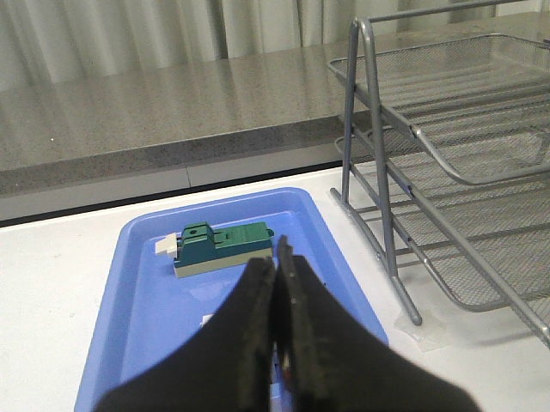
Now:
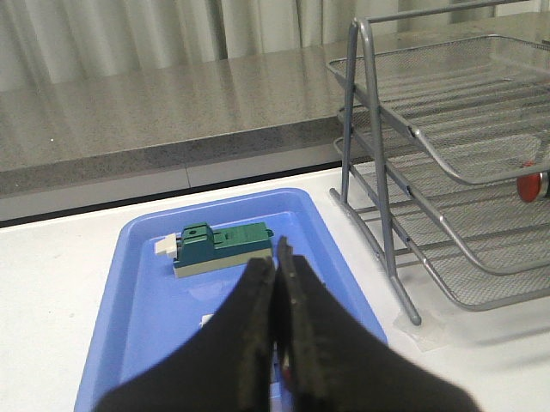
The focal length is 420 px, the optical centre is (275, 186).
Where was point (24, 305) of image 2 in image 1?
[24, 304]
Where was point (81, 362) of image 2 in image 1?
[81, 362]
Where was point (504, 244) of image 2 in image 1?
[505, 244]
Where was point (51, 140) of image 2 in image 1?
[51, 139]
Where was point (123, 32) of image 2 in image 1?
[123, 31]
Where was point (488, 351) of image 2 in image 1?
[489, 351]
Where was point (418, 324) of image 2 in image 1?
[419, 324]
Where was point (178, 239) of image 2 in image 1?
[178, 239]
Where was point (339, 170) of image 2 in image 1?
[340, 169]
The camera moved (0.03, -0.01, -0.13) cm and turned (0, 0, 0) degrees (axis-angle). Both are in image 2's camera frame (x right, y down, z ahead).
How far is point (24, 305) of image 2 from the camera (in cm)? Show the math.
Match in image 1: (24, 304)
Lens distortion: small
Corrected for the turn = (24, 304) rotated by (0, 0, 0) degrees = (24, 304)
Shift in y = 304 - 305 = -1 px, too small to triangulate
Estimated depth ~ 50.6 cm
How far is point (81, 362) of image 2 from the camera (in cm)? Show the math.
Match in image 1: (81, 362)
Lens distortion: small
Corrected for the turn = (81, 362) rotated by (0, 0, 0) degrees = (81, 362)
Shift in x = 81 - 81 = 0 px, too small to triangulate
Estimated depth ~ 41.8 cm
